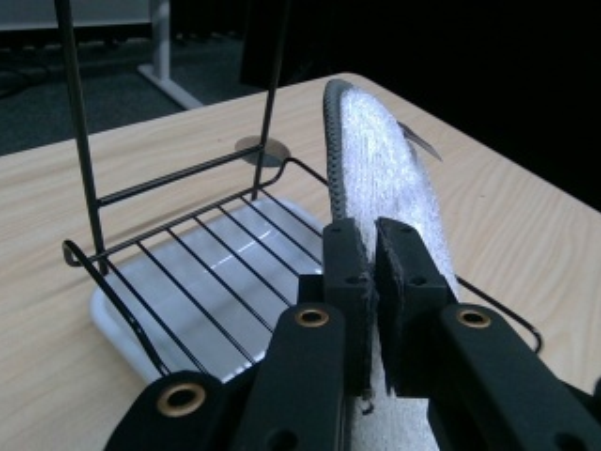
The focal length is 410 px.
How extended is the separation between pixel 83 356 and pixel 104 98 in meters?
1.57

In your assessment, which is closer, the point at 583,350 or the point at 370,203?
the point at 370,203

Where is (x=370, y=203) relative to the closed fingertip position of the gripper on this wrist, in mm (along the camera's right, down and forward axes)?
(4, -13, 19)

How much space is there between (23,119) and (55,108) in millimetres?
113

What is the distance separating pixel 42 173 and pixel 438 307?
0.30m

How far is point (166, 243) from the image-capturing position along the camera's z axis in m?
0.25

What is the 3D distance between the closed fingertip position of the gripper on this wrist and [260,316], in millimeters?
127

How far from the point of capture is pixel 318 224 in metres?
0.28

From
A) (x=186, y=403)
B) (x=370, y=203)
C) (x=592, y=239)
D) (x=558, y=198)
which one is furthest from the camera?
(x=558, y=198)

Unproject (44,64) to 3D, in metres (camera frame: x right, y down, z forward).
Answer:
(-0.992, -0.625, 1.641)

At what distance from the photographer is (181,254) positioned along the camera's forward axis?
0.25m

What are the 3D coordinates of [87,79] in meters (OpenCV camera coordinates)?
(-0.815, -0.560, 1.613)

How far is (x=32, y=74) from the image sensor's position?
1.57 metres

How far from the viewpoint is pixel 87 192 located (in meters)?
0.18

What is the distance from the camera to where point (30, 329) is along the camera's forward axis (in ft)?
0.68

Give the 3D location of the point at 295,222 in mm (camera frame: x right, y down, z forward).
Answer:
(-2, -2, 280)

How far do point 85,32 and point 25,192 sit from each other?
1.83 metres

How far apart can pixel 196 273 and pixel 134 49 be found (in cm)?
195.4

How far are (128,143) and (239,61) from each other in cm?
187.6

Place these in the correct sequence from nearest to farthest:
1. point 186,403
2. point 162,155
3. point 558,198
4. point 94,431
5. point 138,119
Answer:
point 186,403, point 94,431, point 162,155, point 558,198, point 138,119

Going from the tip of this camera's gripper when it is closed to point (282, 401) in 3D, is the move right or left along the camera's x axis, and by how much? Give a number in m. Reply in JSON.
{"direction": "left", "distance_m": 0.021}

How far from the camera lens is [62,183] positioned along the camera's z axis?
28.7cm

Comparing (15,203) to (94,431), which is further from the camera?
(15,203)

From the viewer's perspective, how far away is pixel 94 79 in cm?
162.4

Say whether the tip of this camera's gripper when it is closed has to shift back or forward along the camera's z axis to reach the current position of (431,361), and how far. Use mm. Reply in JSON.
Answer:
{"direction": "back", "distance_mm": 35}

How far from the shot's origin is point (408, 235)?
3.86 inches

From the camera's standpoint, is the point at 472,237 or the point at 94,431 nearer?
the point at 94,431
